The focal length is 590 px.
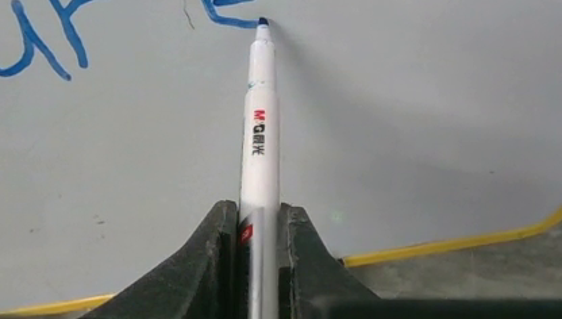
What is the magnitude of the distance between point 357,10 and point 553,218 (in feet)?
0.482

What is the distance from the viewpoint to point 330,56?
0.203 metres

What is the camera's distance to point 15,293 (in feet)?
0.850

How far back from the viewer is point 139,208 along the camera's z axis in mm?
237

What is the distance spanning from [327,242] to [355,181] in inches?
1.43

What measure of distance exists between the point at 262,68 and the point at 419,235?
131mm

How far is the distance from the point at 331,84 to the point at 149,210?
0.090 meters

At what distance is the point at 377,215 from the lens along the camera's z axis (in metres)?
0.254

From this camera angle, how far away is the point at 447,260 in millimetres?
300

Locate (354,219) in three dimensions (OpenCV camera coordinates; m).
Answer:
(0.032, 0.026, 0.254)

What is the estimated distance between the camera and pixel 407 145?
232 mm

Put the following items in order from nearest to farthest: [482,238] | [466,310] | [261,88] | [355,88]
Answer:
1. [466,310]
2. [261,88]
3. [355,88]
4. [482,238]

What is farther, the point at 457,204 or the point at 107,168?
the point at 457,204

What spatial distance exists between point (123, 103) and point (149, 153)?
0.023m

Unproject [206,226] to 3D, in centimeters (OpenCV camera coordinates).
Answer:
(-1.7, 1.5, 13.0)

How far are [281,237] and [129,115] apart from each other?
103mm

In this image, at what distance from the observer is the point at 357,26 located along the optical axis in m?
0.197

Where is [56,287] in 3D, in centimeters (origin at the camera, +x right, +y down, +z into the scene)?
(-9.9, 5.6, 26.0)

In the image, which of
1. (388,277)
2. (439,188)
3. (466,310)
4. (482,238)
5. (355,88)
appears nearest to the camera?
(466,310)

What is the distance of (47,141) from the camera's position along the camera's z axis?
21.2cm

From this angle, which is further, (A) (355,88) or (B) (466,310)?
(A) (355,88)

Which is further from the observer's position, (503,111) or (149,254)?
(149,254)

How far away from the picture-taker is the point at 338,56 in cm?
20.3
